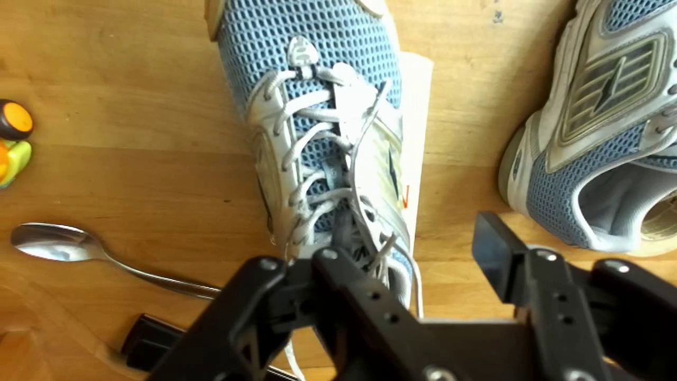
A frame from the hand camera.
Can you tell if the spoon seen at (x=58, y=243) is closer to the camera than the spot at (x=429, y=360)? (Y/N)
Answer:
N.
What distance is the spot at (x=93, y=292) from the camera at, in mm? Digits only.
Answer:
372
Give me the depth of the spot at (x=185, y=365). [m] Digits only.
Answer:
0.079
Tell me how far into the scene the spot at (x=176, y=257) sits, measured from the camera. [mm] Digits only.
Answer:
365
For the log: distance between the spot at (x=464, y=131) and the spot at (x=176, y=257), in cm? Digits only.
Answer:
28.8
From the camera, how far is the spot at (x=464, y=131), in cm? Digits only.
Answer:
34.0
